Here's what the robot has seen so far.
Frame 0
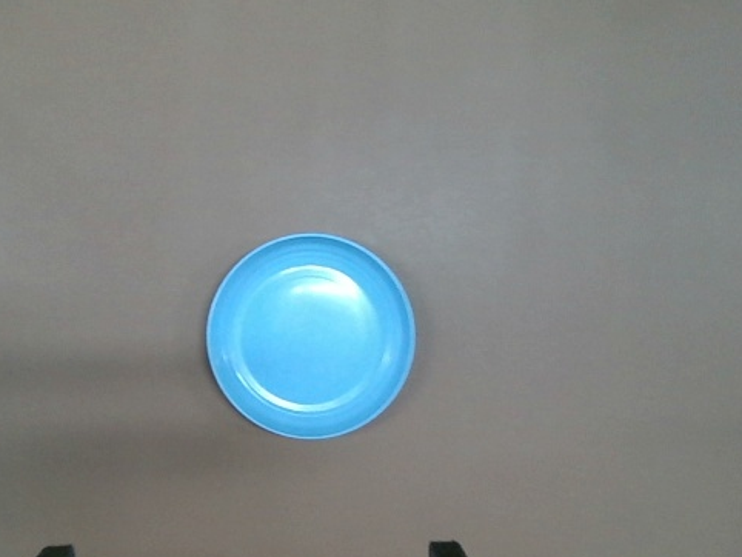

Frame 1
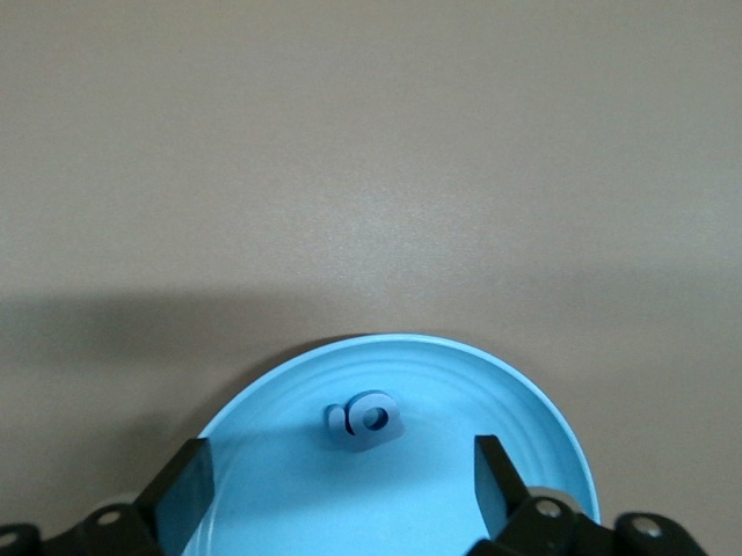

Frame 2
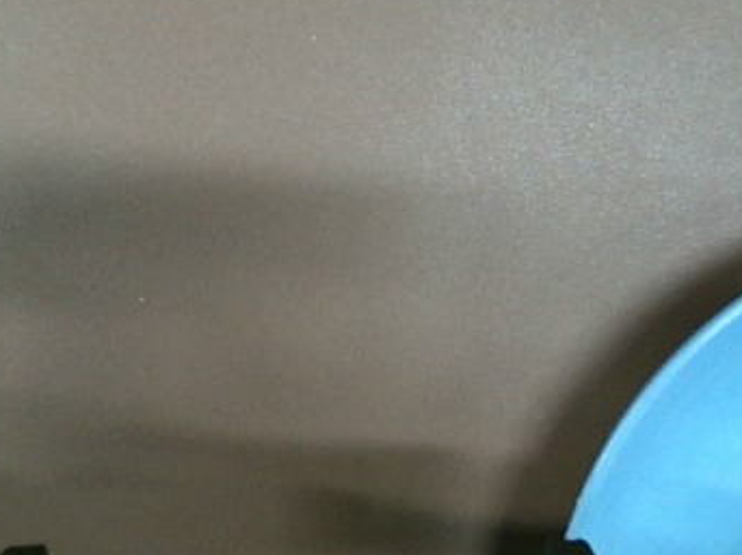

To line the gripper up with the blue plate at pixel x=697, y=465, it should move 0.092 metres right and 0.005 metres up.
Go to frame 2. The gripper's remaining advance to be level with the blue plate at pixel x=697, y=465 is 0.033 metres.
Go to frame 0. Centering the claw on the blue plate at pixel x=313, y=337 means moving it 0.033 metres right and 0.008 metres up.
